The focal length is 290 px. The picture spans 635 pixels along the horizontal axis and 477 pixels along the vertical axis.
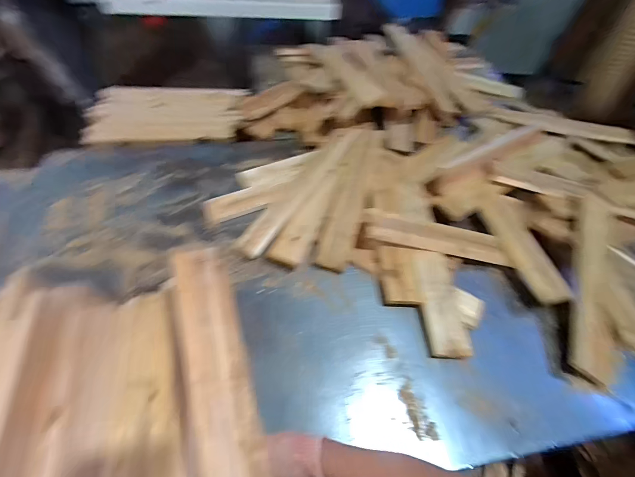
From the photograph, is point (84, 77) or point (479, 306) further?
point (84, 77)

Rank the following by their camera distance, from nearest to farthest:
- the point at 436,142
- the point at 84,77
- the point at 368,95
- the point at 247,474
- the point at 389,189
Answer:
1. the point at 247,474
2. the point at 389,189
3. the point at 436,142
4. the point at 368,95
5. the point at 84,77

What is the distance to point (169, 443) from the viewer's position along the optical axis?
46.4cm

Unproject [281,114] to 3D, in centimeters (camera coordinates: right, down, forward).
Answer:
(-14.2, -49.0, 116.1)

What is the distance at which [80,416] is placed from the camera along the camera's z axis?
19.15 inches

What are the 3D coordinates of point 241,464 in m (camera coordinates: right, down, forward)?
(-0.096, 0.284, 0.369)

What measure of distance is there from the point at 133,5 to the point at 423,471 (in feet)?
5.986

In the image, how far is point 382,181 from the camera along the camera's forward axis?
2.982ft

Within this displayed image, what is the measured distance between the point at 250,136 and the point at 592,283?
121.1 centimetres

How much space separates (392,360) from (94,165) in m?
1.124

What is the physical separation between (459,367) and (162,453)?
0.587 m

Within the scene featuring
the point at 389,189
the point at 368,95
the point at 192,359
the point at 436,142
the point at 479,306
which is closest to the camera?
the point at 192,359

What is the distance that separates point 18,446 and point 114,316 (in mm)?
218

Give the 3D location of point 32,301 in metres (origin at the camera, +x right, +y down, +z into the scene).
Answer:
(-0.500, 0.110, 0.517)

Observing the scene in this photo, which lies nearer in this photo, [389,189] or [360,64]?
[389,189]

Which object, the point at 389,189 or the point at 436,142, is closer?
the point at 389,189

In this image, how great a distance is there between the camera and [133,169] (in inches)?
39.88

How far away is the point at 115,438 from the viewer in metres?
0.453

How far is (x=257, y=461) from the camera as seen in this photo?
14.78 inches

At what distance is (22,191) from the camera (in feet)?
2.996

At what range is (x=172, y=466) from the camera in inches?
17.79

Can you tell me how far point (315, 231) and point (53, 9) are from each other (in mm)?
1659

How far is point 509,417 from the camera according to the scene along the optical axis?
1.976 ft
